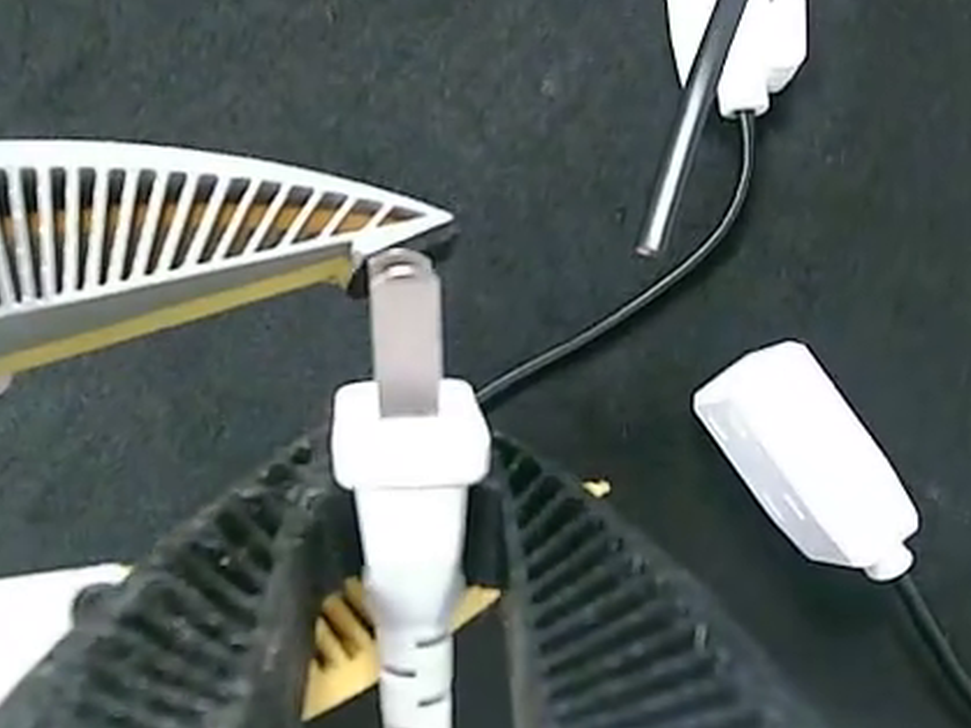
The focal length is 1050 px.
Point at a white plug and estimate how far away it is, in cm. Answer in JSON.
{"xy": [796, 441], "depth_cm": 22.1}
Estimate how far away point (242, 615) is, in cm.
9.8
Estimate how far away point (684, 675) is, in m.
0.092
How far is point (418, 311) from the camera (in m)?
0.111
